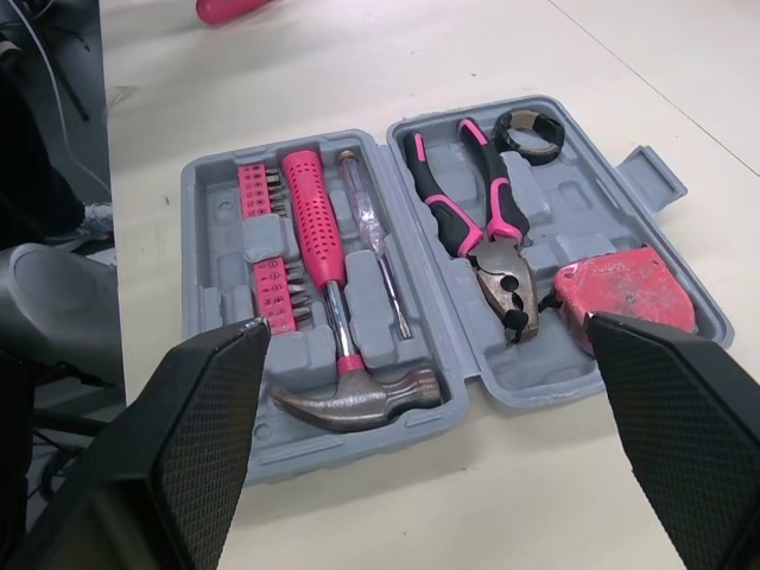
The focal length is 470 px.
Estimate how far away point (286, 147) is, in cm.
29.6
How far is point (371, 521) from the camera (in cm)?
19.1
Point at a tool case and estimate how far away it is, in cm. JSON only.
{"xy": [589, 208], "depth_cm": 26.8}
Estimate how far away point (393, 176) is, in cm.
28.0
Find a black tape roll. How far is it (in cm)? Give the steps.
Pixel: (531, 121)
Edges: (497, 122), (560, 149)
Apparent size = sqrt((560 - 497)^2 + (149 - 122)^2) = 69 px
True size ≈ 4.3 cm
Distance from the camera = focal length * true size / apparent size = 470 * 4.3 / 69 = 29.3 cm
